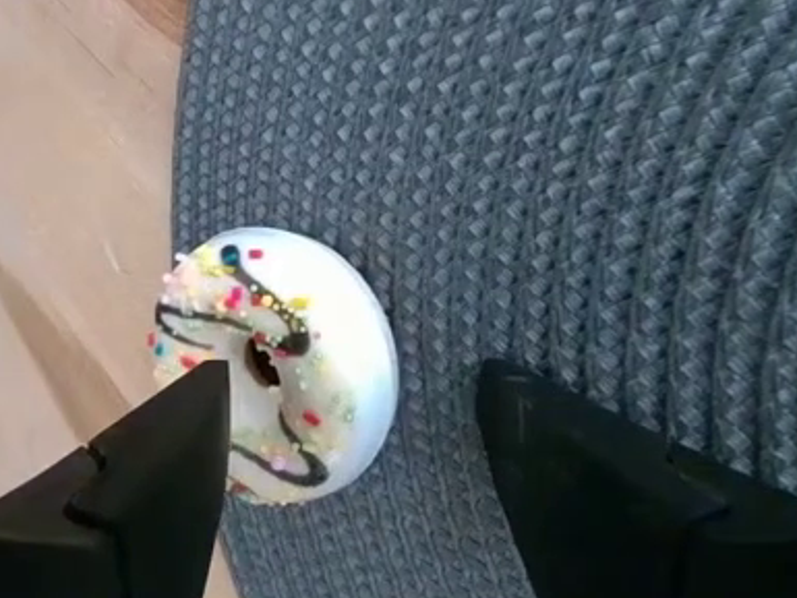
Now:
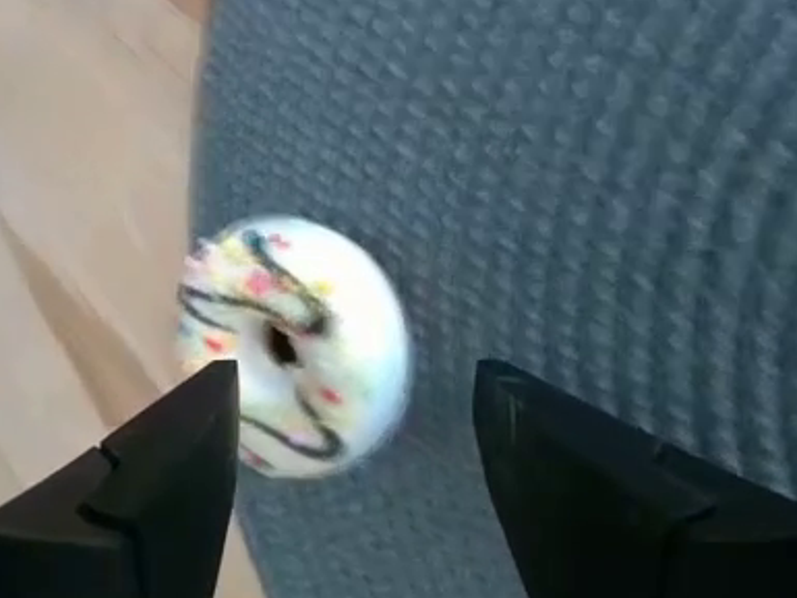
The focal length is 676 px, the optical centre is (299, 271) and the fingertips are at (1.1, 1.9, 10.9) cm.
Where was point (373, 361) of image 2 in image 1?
[357, 382]
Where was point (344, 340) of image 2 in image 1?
[327, 360]
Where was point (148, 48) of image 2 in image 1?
[117, 62]
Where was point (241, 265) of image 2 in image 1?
[218, 282]
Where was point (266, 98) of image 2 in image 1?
[246, 96]
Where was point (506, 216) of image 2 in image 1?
[503, 228]
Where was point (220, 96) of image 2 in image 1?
[198, 96]
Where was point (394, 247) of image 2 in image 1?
[383, 259]
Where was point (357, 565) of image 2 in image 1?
[342, 590]
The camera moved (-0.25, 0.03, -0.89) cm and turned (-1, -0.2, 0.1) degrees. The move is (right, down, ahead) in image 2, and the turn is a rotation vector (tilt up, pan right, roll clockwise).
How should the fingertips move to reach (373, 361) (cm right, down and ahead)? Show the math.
In image 1: (357, 382)
Lens distortion: small, but the point shifts too little to triangulate reliably
Estimated depth ≈ 12.2 cm
Right of the camera = (x - centre x) × depth / focal length = (373 - 299) × 12.2 / 676 = 1.3 cm
Down from the camera = (y - centre y) × depth / focal length = (361 - 271) × 12.2 / 676 = 1.6 cm
Offset = (right, down, depth) - fingertips = (1.3, 1.6, 12.2) - (1.1, 1.9, 10.9) = (0.2, -0.3, 1.3) cm
Between the fingers? maybe
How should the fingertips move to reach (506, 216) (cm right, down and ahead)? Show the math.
In image 1: (503, 228)
Lens distortion: small
With the camera's turn undone = (503, 228) rotated by (1, 0.2, -0.1) degrees = (506, 216)
Shift in x = 506 - 506 = 0 px, too small to triangulate
Estimated depth ≈ 10.7 cm
Right of the camera = (x - centre x) × depth / focal length = (506 - 299) × 10.7 / 676 = 3.3 cm
Down from the camera = (y - centre y) × depth / focal length = (216 - 271) × 10.7 / 676 = -0.9 cm
Offset = (right, down, depth) - fingertips = (3.3, -0.9, 10.7) - (1.1, 1.9, 10.9) = (2.2, -2.8, -0.2) cm
Between the fingers? no
